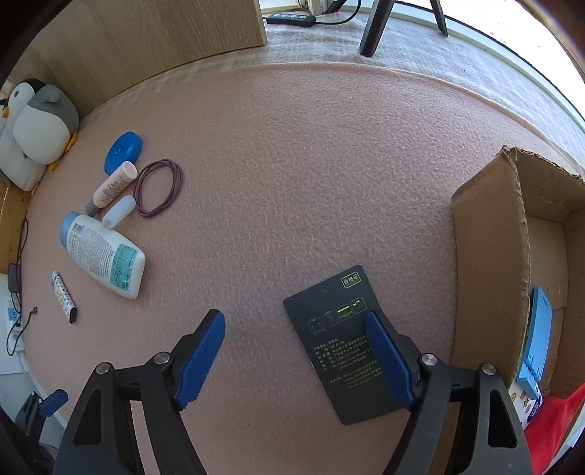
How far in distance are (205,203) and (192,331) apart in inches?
3.43

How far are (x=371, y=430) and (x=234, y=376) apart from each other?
97mm

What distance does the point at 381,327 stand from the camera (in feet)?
0.312

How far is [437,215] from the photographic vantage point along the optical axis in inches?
4.76

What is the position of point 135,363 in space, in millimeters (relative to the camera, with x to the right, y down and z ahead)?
(-130, 90, 136)

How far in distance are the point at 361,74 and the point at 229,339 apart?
23.3cm

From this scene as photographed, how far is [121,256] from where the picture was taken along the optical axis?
0.418 feet

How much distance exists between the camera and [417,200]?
0.407 ft

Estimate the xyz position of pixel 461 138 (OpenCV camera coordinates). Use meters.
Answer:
(0.133, -0.091, 0.125)

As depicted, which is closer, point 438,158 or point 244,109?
point 438,158

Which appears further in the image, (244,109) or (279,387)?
(244,109)

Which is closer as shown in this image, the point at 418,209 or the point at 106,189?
the point at 418,209

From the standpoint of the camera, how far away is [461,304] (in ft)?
0.338

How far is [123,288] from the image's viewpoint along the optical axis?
0.127m

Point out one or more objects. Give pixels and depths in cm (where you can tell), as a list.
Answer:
- lotion bottle (104, 253): 12.7 cm
- cardboard box (490, 263)

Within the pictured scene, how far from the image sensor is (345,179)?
133mm

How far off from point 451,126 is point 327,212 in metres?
0.133

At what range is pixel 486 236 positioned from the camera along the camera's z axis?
80mm
